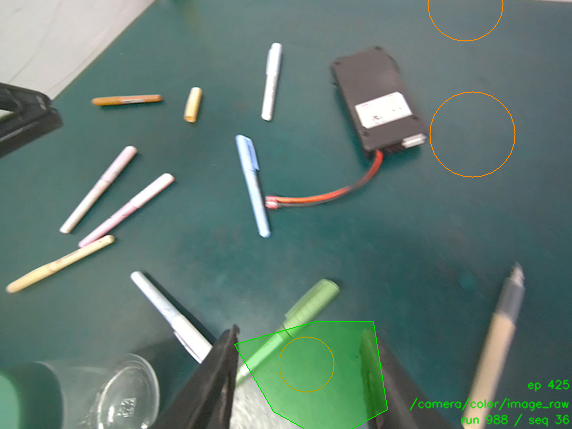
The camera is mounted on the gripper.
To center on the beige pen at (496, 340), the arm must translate right.
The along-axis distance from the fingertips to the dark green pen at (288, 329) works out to 3 inches.
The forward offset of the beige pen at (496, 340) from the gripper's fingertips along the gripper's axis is 2 inches.
